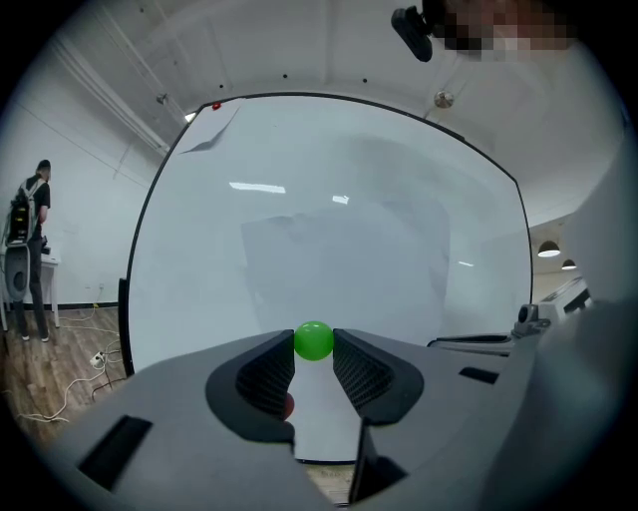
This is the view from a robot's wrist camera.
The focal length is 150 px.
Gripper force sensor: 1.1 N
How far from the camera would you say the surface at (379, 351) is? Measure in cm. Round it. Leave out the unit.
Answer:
6
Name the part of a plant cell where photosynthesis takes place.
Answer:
The chloroplast
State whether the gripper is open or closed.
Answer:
The gripper is partly open, with a gap between its fingers.
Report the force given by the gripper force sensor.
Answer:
The gripper force sensor reads 1.1 N.
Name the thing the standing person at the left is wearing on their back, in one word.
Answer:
Backpack
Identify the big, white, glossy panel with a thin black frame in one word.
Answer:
Whiteboard
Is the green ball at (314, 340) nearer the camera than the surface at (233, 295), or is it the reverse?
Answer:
green ball at (314, 340)
